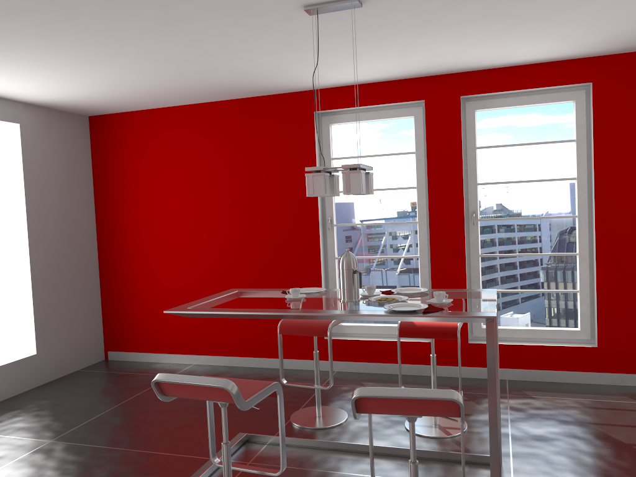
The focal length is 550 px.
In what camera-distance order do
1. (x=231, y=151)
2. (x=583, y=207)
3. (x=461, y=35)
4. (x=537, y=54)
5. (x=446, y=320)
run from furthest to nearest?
(x=231, y=151)
(x=583, y=207)
(x=537, y=54)
(x=461, y=35)
(x=446, y=320)

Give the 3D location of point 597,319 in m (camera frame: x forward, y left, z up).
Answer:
(4.42, -2.24, -0.65)

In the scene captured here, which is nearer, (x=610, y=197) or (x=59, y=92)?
(x=610, y=197)

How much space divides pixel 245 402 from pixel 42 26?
2.39 meters

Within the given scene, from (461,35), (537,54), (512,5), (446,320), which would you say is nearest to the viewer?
(446,320)

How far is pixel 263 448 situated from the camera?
11.6 ft

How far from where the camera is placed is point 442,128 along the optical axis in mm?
4693

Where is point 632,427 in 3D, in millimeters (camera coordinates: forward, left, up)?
(3572, -2040, -1227)

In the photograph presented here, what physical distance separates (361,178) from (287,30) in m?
1.16

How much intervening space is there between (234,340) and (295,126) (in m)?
2.16

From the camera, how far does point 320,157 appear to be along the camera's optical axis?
17.0 feet

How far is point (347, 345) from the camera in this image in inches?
200

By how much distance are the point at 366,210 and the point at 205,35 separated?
89.2 inches

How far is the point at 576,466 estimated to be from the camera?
122 inches

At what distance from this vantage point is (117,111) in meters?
5.62

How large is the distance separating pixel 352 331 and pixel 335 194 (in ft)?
7.81

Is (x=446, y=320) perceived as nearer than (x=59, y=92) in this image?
Yes

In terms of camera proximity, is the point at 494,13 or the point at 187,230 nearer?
the point at 494,13

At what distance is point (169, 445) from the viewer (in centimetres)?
363

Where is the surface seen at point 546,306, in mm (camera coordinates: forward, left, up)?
(4644, -1930, -573)

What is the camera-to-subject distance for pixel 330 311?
2.72 m

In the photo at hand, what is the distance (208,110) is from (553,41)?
123 inches

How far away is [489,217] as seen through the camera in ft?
15.6
